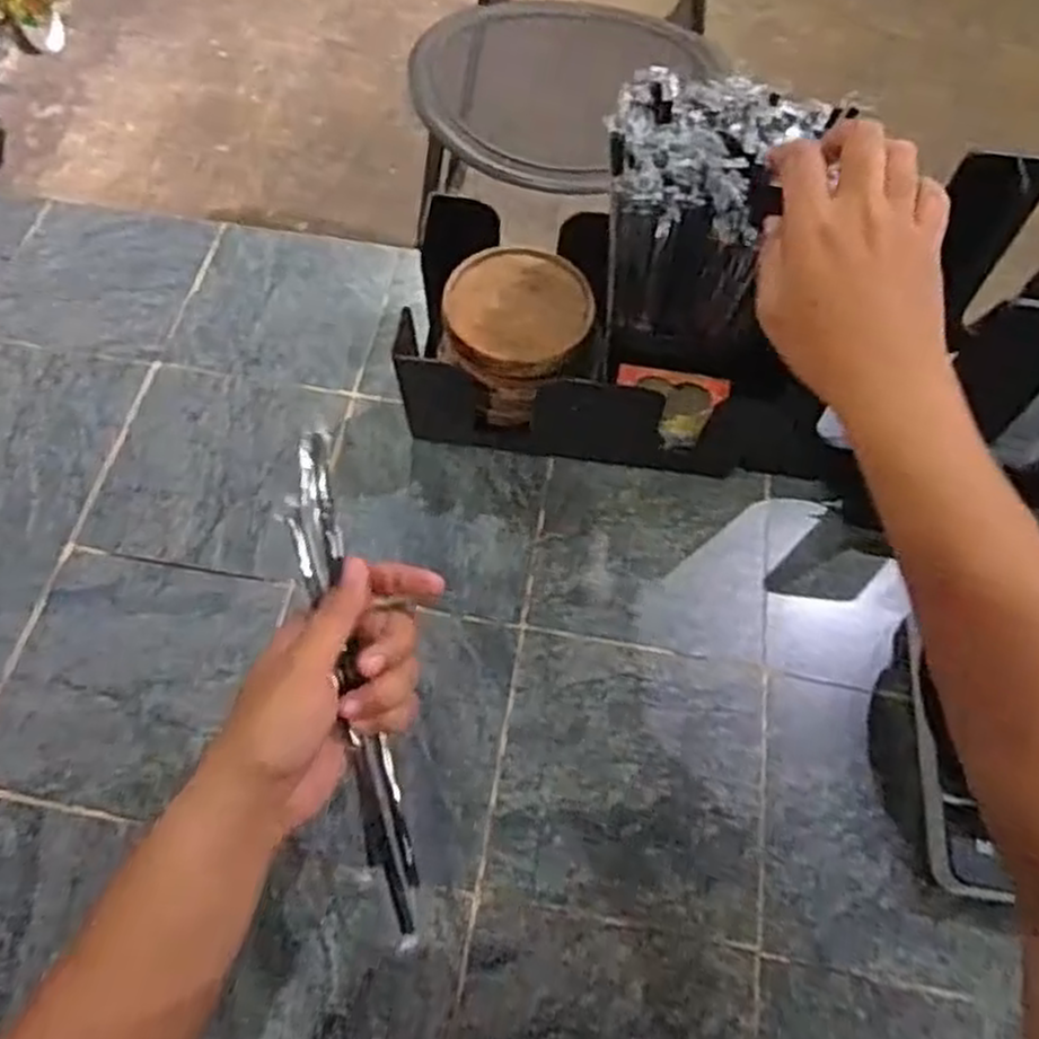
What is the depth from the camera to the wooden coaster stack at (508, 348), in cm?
61.4
